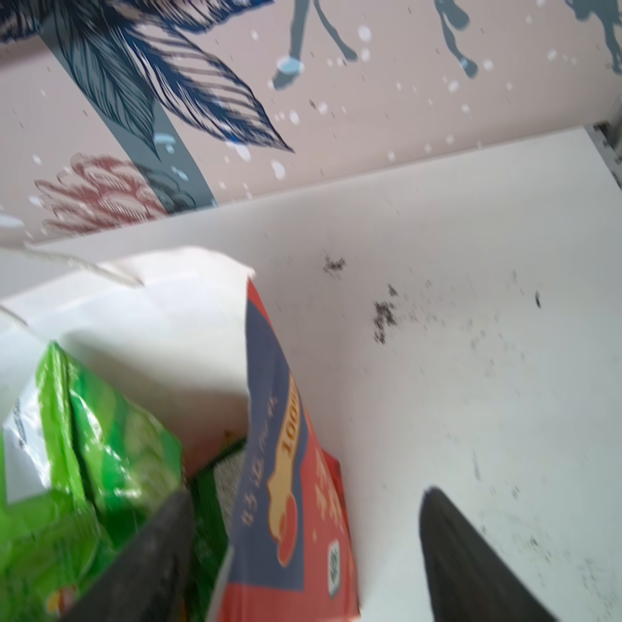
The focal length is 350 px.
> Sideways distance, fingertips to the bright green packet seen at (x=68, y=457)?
left: 12.9 centimeters
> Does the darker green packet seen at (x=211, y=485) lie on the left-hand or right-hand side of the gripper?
left
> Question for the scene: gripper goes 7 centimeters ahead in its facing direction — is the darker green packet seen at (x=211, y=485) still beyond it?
yes
